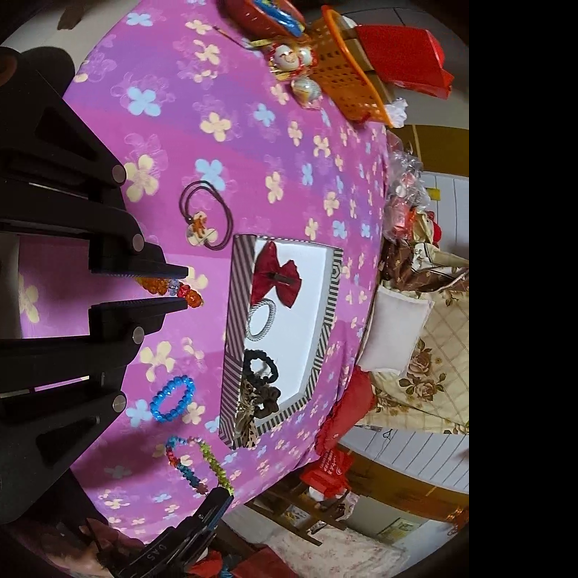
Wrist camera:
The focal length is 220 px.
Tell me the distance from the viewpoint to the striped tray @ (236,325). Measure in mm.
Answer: 258
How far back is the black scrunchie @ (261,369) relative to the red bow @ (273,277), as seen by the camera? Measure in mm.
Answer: 62
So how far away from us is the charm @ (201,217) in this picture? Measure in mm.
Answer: 217
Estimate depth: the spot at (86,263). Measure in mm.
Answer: 161
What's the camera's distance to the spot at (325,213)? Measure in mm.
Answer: 373
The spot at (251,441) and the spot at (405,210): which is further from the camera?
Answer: spot at (405,210)
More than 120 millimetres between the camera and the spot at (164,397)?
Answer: yes
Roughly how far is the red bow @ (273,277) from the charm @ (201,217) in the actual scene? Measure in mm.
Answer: 119
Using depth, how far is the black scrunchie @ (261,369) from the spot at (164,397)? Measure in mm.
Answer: 167
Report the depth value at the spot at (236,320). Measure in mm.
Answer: 256
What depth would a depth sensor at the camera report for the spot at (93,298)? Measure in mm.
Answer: 171
